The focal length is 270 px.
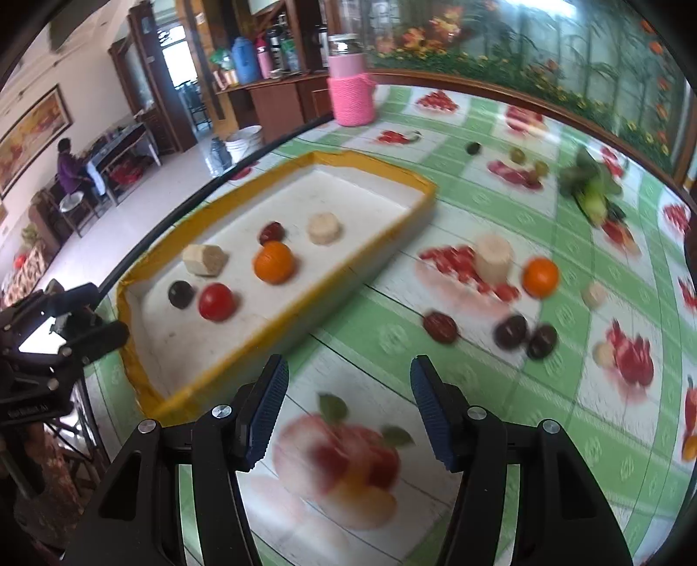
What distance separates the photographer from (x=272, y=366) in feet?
0.34

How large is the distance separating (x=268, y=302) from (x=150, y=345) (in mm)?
130

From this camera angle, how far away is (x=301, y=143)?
1.334ft

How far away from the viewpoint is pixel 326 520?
119mm

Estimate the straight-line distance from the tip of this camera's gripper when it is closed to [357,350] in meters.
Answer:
0.06

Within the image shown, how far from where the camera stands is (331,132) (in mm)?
428

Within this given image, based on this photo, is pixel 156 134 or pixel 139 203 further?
pixel 156 134

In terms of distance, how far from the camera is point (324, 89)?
3.761ft

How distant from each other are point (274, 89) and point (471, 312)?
5.275ft

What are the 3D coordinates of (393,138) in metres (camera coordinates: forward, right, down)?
(0.384, 0.077, -0.250)

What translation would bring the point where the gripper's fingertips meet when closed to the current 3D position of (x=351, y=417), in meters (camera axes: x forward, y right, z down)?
(0.029, 0.002, 0.044)

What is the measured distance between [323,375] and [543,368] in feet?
0.54

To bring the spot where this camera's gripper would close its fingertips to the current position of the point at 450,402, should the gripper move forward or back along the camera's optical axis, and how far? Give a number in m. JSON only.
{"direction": "back", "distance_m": 0.050}

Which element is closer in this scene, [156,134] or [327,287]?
[327,287]

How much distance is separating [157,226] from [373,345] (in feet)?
1.14

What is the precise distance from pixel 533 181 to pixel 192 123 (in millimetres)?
4336

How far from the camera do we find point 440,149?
35.0 centimetres

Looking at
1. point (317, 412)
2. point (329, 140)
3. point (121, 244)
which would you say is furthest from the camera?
point (121, 244)

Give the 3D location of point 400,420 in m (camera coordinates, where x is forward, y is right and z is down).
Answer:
(0.153, 0.034, 0.082)

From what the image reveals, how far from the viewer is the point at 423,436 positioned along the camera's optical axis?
5.72 inches

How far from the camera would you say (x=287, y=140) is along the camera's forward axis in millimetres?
420

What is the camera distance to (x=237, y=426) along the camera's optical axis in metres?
0.07

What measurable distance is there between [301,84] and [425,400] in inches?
60.86

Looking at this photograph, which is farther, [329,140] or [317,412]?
[329,140]

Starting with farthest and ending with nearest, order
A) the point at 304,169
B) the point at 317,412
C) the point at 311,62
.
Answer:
the point at 311,62
the point at 304,169
the point at 317,412

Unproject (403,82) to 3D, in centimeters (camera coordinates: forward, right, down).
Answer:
(94.2, 26.3, -96.6)

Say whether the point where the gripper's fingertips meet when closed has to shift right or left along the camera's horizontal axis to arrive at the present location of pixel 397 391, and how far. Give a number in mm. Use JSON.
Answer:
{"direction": "right", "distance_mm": 33}
